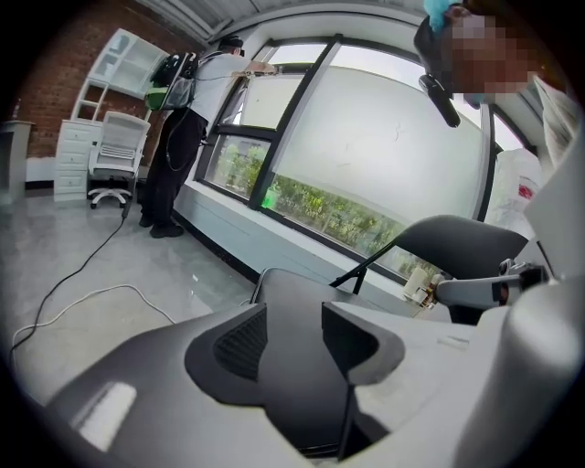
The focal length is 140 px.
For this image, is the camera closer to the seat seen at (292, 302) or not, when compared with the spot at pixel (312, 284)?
Yes.

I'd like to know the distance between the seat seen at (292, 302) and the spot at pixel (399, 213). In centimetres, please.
98.8 cm.

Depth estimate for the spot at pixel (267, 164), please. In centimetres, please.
99.9 cm.

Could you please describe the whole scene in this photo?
This is a wide, fisheye-style view of a room with a shiny grey floor, a brick wall and large dark-framed windows with greenery outside. One person stands near the windows wearing a backpack-like load, and another person with a blurred face is at the upper right. There are also a white desk chair, white shelving with drawers and a dark folding chair.

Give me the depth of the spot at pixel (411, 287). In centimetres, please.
68.6 cm.

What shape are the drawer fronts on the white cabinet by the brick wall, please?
Rectangular

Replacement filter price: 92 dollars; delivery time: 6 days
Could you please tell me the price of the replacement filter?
92 dollars

